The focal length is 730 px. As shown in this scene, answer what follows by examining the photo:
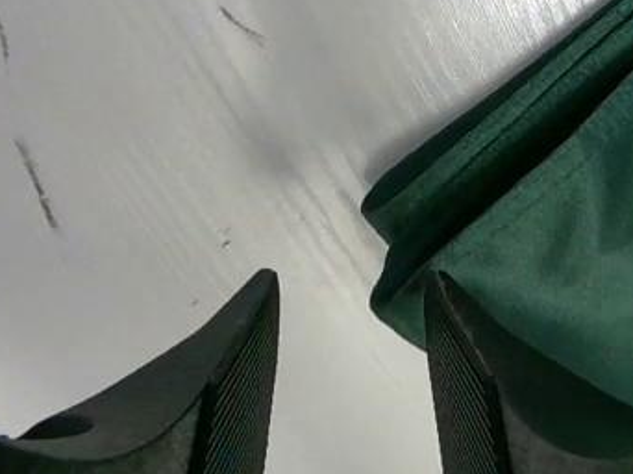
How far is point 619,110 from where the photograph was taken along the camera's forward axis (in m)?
0.153

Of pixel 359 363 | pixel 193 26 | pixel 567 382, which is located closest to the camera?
pixel 567 382

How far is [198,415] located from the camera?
8.2cm

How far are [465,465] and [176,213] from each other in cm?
10.4

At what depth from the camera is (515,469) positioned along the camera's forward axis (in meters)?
0.068

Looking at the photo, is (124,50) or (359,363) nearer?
(124,50)

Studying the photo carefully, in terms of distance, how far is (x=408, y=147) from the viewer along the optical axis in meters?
0.167

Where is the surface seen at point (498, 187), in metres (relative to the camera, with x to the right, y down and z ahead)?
(0.043, -0.011, 0.167)

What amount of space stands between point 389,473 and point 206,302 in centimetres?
7.9

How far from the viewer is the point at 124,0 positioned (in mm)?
154

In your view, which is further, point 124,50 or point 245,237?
point 245,237

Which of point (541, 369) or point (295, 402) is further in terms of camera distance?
point (295, 402)

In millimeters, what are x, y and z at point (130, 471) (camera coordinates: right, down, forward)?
(-14, 18, 57)

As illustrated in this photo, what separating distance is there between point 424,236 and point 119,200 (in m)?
0.074

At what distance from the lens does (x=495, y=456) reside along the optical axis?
0.078 metres

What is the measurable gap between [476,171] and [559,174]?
0.019 metres

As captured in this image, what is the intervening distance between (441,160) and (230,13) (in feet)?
0.184

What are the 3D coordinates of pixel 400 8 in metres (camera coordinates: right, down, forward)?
(0.018, -0.048, 0.151)

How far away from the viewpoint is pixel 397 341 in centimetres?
19.6

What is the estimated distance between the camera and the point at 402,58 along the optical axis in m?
0.157

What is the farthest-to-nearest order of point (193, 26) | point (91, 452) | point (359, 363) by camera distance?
point (359, 363)
point (193, 26)
point (91, 452)

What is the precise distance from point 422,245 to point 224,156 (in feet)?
0.169

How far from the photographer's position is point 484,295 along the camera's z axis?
179mm
